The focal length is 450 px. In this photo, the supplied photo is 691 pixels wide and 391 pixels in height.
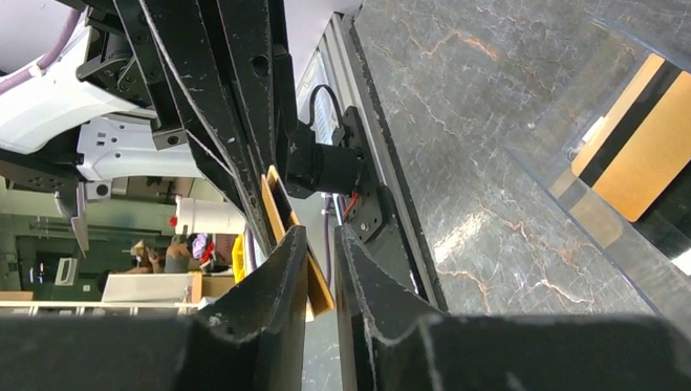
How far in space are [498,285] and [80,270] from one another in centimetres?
488.2

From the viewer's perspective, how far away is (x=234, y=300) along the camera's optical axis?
0.275 ft

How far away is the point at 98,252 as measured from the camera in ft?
14.89

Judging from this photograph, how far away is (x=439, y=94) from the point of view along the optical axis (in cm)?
47.8

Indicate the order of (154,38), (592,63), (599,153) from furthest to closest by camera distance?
1. (592,63)
2. (599,153)
3. (154,38)

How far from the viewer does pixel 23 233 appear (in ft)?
13.44

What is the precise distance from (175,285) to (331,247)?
3.13 meters

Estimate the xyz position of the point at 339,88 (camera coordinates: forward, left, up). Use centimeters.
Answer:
(70.6, 1.1, 16.8)

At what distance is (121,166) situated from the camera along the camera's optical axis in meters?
0.48

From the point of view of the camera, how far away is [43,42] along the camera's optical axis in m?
0.69

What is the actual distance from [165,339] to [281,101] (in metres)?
0.21

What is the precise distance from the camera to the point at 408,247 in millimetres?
501

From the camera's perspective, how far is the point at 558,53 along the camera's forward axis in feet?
1.15

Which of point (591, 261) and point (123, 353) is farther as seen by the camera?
point (591, 261)

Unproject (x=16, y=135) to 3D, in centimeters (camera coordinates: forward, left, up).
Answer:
(39.4, 30.0, 5.4)

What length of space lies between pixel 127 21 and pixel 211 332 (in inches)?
7.30

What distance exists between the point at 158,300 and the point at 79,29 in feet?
11.23

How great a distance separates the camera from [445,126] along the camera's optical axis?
46.6 centimetres

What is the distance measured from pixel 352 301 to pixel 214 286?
11.481ft

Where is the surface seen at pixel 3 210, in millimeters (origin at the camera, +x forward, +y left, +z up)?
(4041, 3180, -137)

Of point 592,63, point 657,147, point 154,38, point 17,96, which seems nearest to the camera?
point 154,38

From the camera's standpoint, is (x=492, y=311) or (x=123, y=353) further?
(x=492, y=311)

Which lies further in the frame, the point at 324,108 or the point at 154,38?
the point at 324,108
